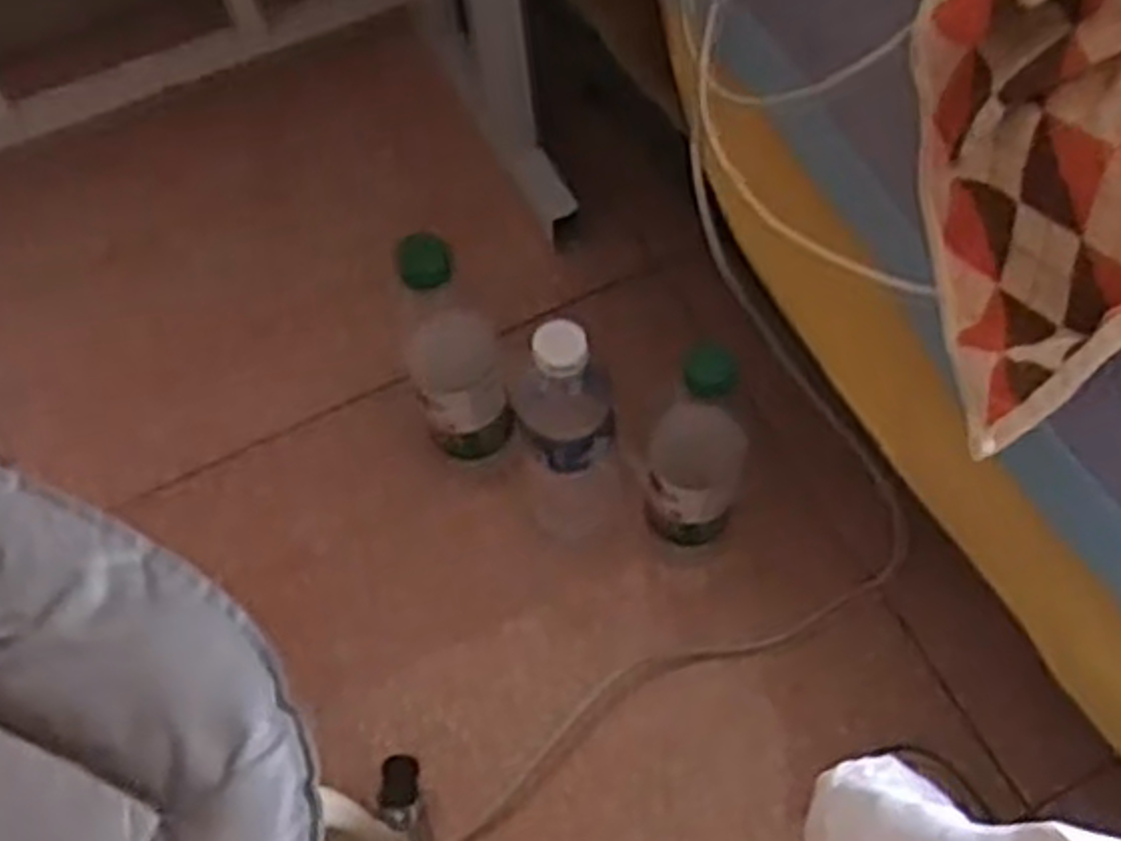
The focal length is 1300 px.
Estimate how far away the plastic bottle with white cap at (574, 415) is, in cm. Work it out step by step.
Endpoints: (545, 318), (590, 538)
True span ~ 14.6 cm
Span in pixels = sqrt((590 - 545)**2 + (538 - 318)**2) = 225 px
Depth = focal length * true span / span in pixels = 1300 * 14.6 / 225 = 84.4 cm
